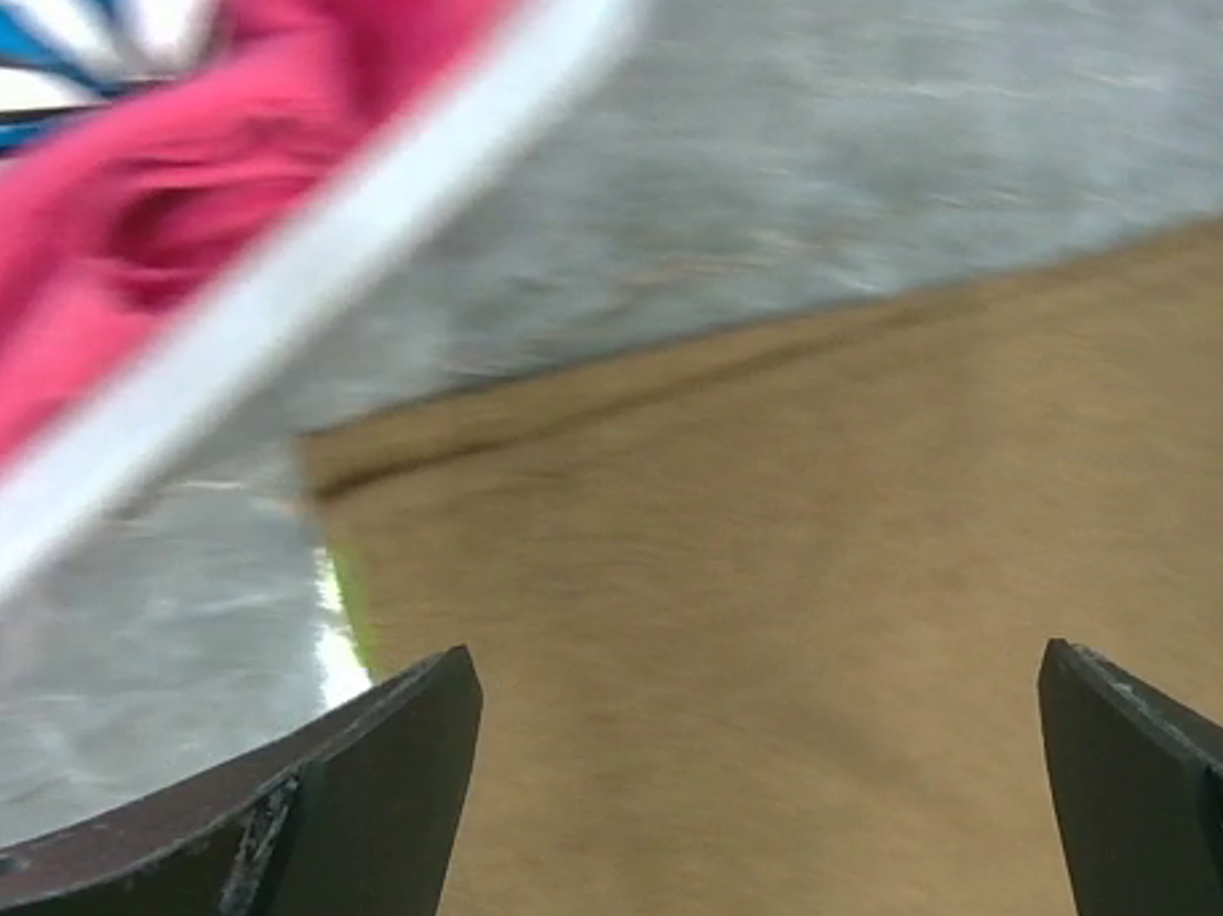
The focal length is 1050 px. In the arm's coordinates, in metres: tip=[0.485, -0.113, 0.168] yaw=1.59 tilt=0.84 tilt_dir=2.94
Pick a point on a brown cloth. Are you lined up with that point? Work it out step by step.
Brown cloth: at (757, 572)
Spot straight below the gripper: (640, 575)
Error right in the picture ≈ 0.034 m
Error up in the picture ≈ -0.001 m
Picture right, in the arm's axes = (cos(yaw), sin(yaw)) = (cos(1.59), sin(1.59)) = (-0.019, 1.000)
Picture up, in the arm's axes = (-sin(yaw), cos(yaw)) = (-1.000, -0.019)
Move = error right · picture right + error up · picture up = 0.034 · (-0.019, 1.000) + (-0.001) · (-1.000, -0.019) = (0.000, 0.034) m
Goal = tip + move = (0.485, -0.113) + (0.000, 0.034) = (0.485, -0.079) m
Length of the move = √(0.000² + 0.034²) = 0.034 m
Lined up (within 0.02 m)? 0.034 ≥ 0.02, so no
